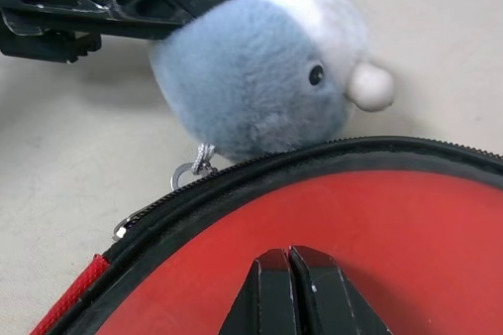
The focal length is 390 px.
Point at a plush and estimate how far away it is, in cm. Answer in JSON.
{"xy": [268, 73], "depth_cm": 11.0}
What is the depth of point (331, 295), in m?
0.073
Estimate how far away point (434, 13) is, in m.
0.189
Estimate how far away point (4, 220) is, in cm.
15.9
